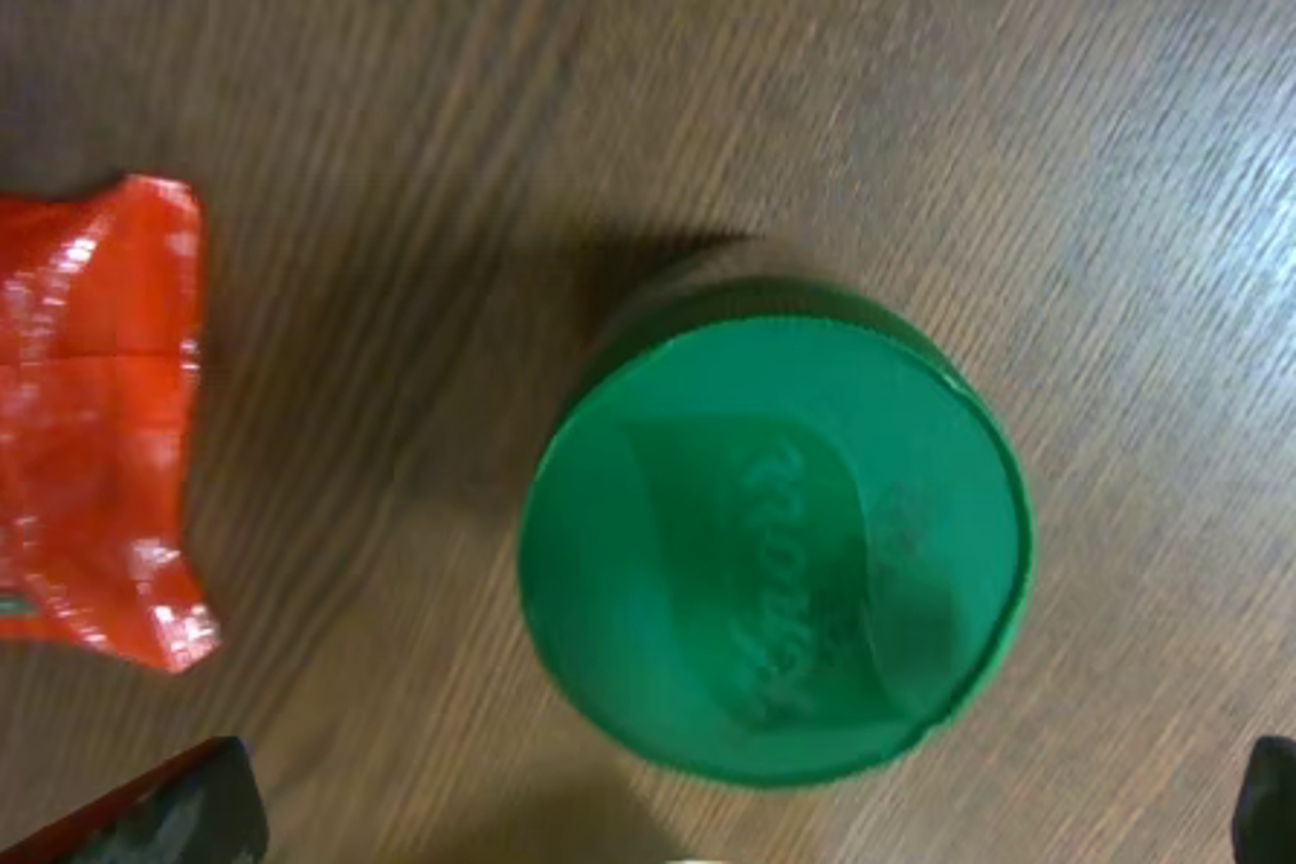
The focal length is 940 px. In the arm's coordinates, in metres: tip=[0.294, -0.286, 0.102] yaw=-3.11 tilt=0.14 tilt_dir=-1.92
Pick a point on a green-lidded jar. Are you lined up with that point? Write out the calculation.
Green-lidded jar: at (778, 529)
Going straight down, the gripper lands at: (746, 648)
Offset right in the picture ~ 0.005 m
Offset up in the picture ~ 0.017 m
Picture right, in the arm's axes = (cos(yaw), sin(yaw)) = (cos(-3.11), sin(-3.11)) = (-1.000, -0.032)
Picture up, in the arm's axes = (-sin(yaw), cos(yaw)) = (0.032, -1.000)
Move = offset right * picture right + offset up * picture up = 0.005 * (-1.000, -0.032) + 0.017 * (0.032, -1.000) = (-0.004, -0.017) m
Goal = tip + move = (0.294, -0.286) + (-0.004, -0.017) = (0.290, -0.303) m
Distance to move = sqrt((-0.004)**2 + (-0.017)**2) = 0.017 m
Lined up (within 0.02 m)? 0.017 < 0.02, so yes
